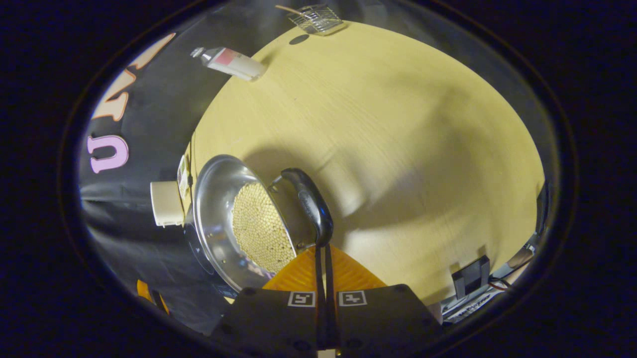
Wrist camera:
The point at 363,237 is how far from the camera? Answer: 180 mm.
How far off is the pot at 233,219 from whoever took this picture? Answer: 287 mm.
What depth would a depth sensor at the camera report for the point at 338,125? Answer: 195 mm.
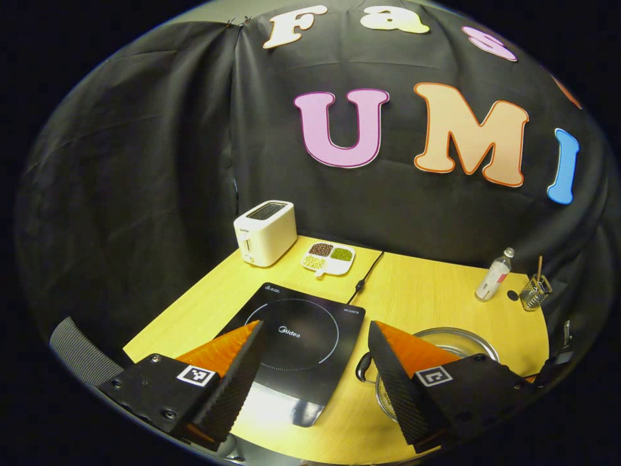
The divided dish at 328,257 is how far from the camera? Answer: 644 mm.
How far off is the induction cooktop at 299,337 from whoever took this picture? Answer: 365 mm.
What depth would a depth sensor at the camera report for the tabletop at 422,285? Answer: 535 mm.
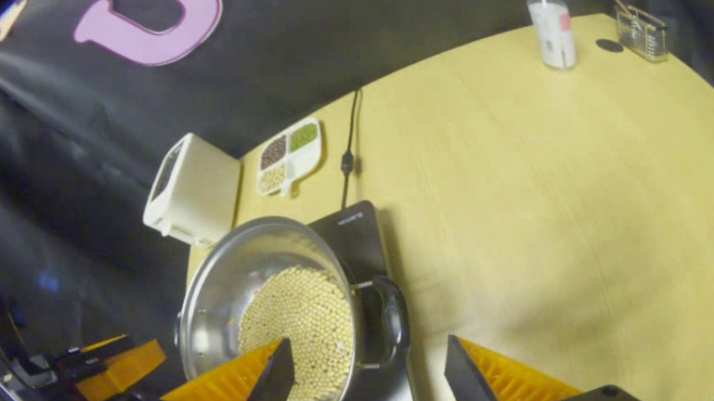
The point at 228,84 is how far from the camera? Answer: 514 mm.
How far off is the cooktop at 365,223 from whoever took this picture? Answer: 330 mm.
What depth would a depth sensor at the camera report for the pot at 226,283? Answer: 357 mm.
